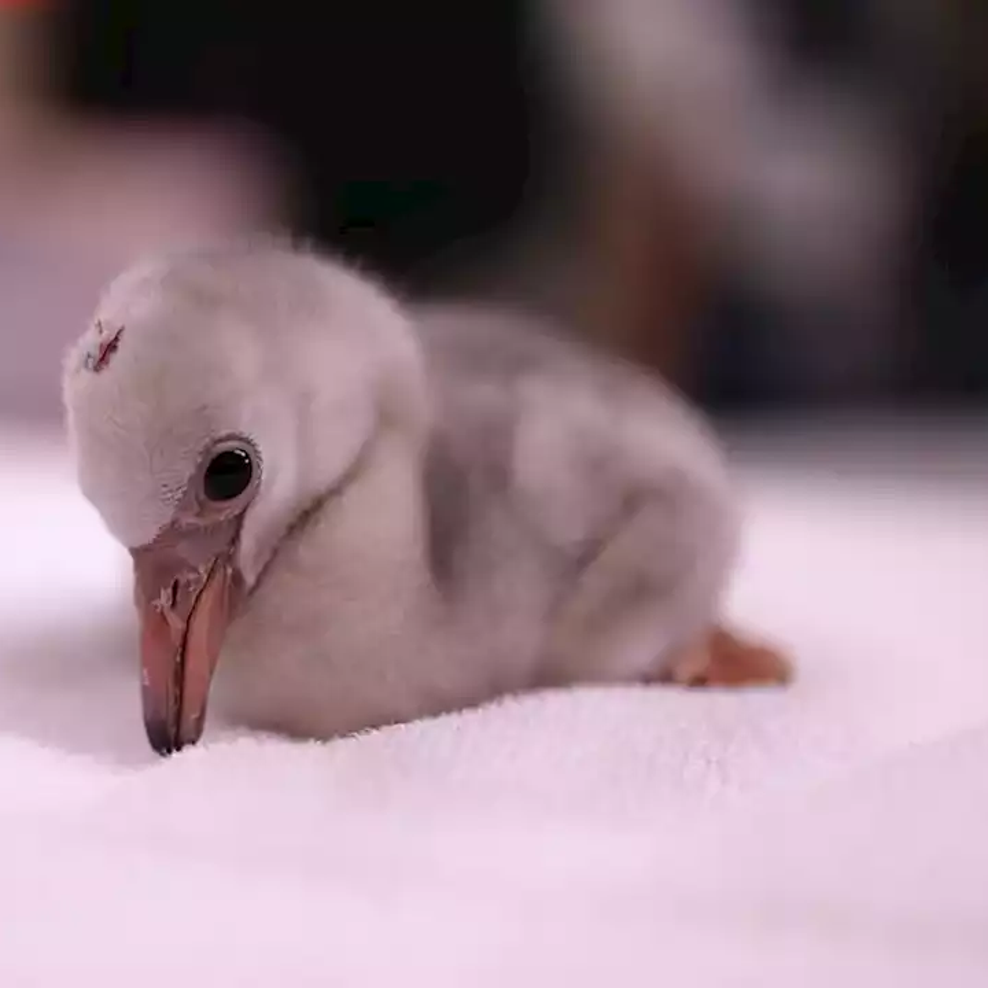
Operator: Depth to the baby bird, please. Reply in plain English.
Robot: The camera is 294 millimeters from the baby bird.
